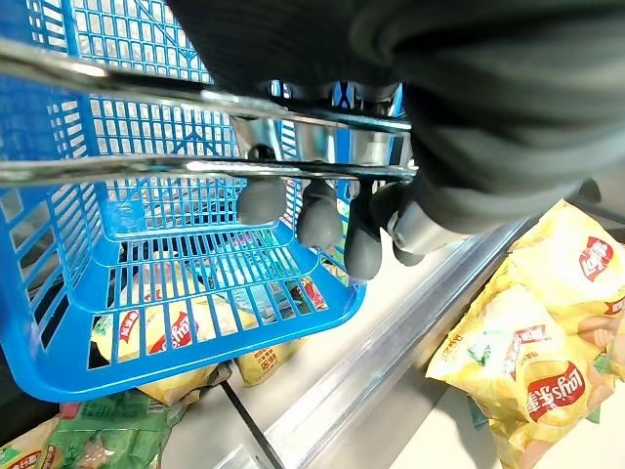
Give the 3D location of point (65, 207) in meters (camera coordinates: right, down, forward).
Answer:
(-0.207, -0.034, 0.248)

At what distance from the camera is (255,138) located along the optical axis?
0.115 meters

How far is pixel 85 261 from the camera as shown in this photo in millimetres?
291

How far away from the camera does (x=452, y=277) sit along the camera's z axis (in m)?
0.359

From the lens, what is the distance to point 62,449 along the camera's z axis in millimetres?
419

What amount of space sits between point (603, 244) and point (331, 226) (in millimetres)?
533

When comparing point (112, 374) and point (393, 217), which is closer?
point (393, 217)

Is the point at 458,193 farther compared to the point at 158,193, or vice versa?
the point at 158,193

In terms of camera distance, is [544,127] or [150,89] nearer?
[544,127]

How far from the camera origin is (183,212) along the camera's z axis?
38.1cm

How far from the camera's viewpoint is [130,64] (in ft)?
0.972

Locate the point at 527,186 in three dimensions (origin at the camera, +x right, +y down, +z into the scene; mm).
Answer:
(43, -13, 63)

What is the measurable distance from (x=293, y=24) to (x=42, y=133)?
24.1 cm

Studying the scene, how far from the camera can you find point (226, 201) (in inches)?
16.15

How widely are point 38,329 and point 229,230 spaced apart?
0.747 feet

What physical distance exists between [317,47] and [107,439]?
57.7 cm

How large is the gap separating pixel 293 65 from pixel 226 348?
227 mm

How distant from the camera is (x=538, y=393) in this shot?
1.169 ft

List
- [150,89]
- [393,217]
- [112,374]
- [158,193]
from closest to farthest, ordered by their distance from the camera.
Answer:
[150,89] < [393,217] < [112,374] < [158,193]

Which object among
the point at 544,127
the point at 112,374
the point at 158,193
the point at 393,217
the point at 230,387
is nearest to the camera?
the point at 544,127

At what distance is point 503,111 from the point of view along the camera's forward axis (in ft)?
0.168

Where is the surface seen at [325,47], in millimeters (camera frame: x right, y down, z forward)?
(1, -44, 67)

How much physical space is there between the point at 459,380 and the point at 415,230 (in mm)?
356
